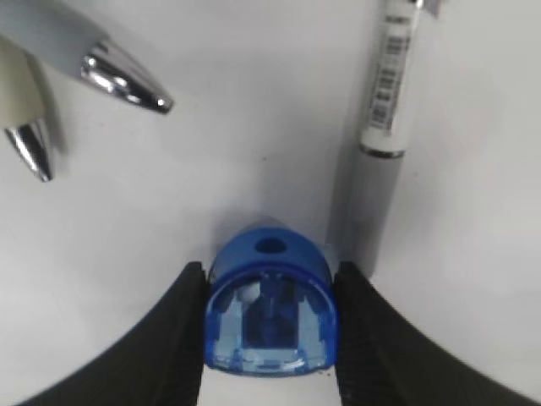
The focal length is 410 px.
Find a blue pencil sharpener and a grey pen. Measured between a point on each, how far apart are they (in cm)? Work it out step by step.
Blue pencil sharpener: at (271, 317), depth: about 10.3 cm
Grey pen: at (47, 29), depth: about 7.5 cm
Difference in the image plane: about 7.2 cm
Depth difference = 10.3 - 7.5 = 2.8 cm
Straight-line distance = sqrt(difference in the image plane^2 + depth difference^2) = sqrt(7.2^2 + 2.8^2) = 7.7 cm
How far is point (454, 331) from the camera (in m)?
0.148
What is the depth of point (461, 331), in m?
0.148
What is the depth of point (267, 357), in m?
0.105
